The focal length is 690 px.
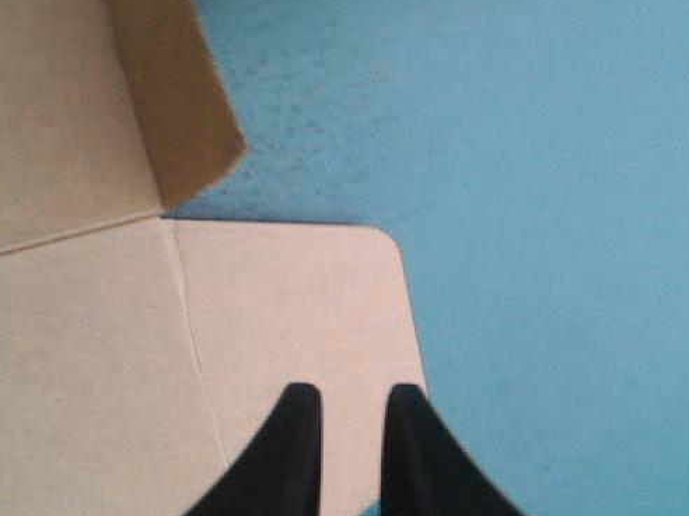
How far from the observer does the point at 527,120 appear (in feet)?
1.126

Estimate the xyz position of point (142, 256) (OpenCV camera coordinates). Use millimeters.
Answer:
(-81, -1, 277)

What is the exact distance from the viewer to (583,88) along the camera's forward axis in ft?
1.160

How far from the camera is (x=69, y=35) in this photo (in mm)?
258

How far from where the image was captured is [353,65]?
306 millimetres

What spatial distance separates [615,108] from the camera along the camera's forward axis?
362 mm

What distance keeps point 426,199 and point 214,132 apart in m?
0.141

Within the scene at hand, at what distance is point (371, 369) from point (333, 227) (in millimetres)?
70

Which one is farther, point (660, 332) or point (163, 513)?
point (660, 332)

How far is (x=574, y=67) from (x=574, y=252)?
9.4cm

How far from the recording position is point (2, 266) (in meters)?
0.257

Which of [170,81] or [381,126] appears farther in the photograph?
[381,126]

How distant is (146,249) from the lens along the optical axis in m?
0.277

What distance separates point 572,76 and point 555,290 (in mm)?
109

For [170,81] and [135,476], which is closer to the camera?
[170,81]

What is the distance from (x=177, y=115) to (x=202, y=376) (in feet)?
0.378

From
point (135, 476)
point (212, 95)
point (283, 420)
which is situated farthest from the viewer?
point (135, 476)

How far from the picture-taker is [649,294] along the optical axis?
0.384 m

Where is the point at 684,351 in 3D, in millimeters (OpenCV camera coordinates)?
(193, 53, 398)

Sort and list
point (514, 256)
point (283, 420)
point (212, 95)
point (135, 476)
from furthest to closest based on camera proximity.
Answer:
point (514, 256) → point (135, 476) → point (212, 95) → point (283, 420)

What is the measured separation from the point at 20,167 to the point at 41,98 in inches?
1.04

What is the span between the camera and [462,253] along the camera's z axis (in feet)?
1.104

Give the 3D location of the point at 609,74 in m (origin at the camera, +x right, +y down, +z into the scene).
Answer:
(0.137, -0.095, 0.359)
